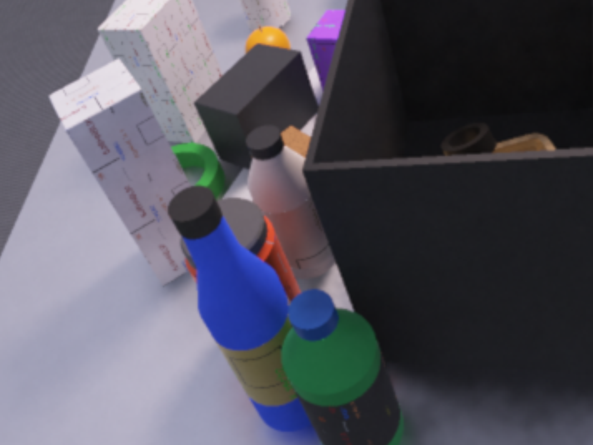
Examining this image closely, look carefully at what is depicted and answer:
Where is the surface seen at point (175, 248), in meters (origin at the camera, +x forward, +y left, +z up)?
(0.685, 0.120, -0.025)

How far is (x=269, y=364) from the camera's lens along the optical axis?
1.649 feet

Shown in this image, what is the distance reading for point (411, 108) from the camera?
2.476ft

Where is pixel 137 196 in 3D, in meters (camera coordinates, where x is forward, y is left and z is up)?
(0.629, 0.146, 0.023)

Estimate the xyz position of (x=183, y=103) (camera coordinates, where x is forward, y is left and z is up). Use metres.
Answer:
(0.819, 0.136, 0.142)

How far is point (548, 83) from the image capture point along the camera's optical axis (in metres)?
0.696

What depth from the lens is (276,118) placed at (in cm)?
77.1

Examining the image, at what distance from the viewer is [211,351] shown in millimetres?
639

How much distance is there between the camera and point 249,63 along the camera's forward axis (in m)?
0.778

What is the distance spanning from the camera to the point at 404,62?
70.9 centimetres

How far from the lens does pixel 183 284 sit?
70.2 cm

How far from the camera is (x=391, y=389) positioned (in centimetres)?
51.1

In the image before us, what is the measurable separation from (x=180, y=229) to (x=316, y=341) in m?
0.112
